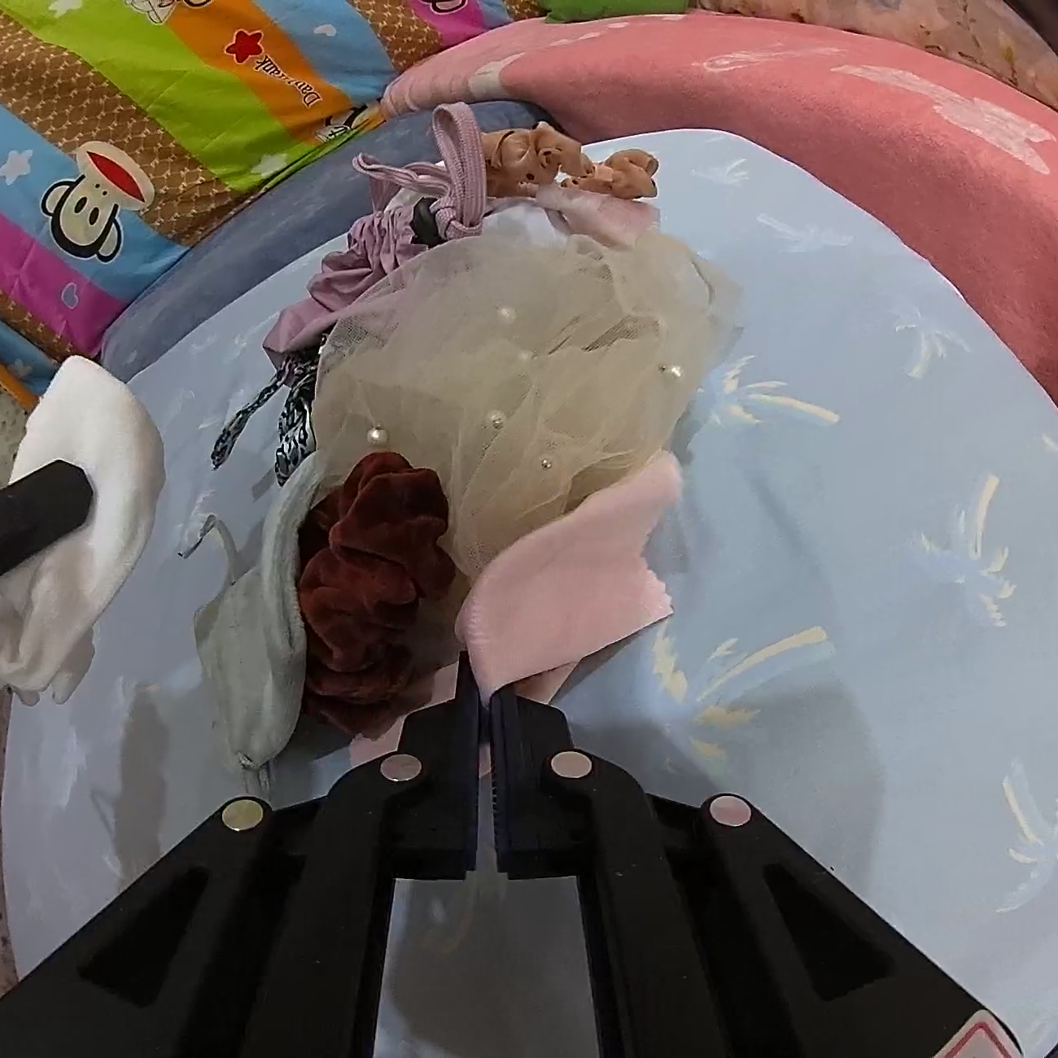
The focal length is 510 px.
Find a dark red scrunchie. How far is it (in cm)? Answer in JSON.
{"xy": [368, 587], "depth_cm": 10.8}
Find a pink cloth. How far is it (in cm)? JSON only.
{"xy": [572, 587], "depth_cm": 11.5}
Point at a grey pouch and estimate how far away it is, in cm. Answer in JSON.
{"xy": [255, 642], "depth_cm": 12.5}
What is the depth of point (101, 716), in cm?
20.1
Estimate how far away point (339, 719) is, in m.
0.123
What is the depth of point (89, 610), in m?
0.099
